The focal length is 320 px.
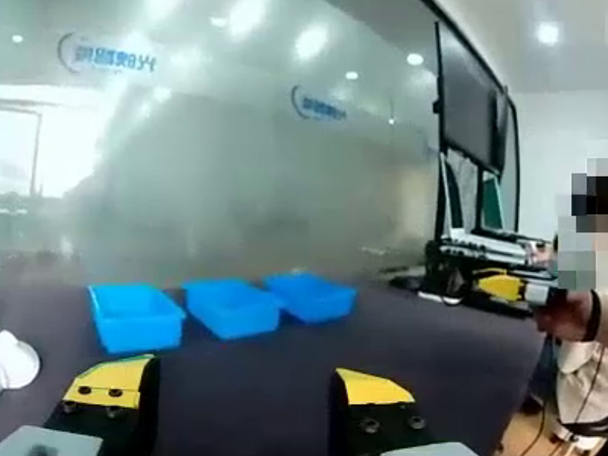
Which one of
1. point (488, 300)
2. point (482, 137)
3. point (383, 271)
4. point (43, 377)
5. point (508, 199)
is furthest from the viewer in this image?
point (508, 199)

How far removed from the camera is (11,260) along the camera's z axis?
1.481 feet

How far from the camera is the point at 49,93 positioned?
18.42 inches

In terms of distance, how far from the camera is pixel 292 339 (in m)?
0.50

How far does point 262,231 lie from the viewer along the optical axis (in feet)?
2.86

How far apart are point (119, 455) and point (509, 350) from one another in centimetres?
62.8

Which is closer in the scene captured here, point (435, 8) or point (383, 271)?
point (383, 271)

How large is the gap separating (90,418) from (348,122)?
1108 mm

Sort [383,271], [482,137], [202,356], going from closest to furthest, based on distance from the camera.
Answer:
[202,356], [482,137], [383,271]

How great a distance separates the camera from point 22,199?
0.46 metres

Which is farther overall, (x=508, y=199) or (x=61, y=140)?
(x=508, y=199)

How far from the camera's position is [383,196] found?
123.5 centimetres

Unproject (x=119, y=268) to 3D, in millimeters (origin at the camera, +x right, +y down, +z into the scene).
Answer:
(-405, 90, 621)

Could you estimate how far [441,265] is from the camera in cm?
87.9

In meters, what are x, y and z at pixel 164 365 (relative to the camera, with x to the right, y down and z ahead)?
(-0.171, 0.177, 0.354)

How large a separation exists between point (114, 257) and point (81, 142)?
267 millimetres

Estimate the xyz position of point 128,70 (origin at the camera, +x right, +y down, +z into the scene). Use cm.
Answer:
(-37.9, -36.1, 57.9)

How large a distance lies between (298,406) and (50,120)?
685 mm

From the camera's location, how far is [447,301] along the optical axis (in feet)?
2.52

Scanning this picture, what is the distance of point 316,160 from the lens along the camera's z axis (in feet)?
3.21

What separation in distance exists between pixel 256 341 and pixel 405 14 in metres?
1.64

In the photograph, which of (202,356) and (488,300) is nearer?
(202,356)

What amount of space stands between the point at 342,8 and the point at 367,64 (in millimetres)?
243
